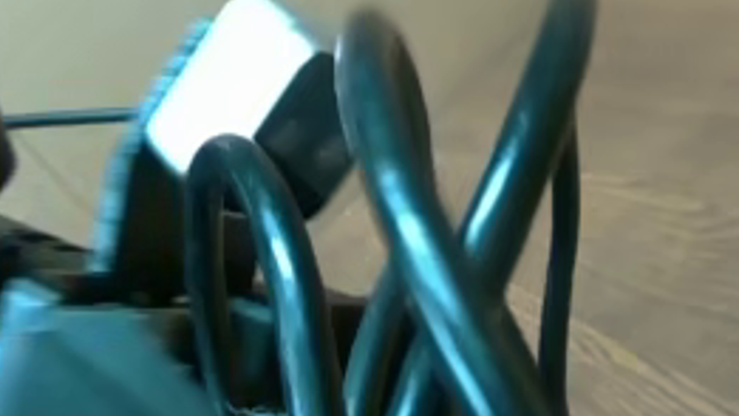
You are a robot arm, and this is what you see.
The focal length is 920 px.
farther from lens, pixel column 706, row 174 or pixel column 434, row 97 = pixel column 434, row 97
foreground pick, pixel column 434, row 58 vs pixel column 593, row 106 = pixel column 593, row 106
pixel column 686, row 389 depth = 21.4 inches
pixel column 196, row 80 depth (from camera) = 7.6 inches
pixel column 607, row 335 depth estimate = 24.4 inches
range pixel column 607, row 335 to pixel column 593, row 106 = 12.0 inches
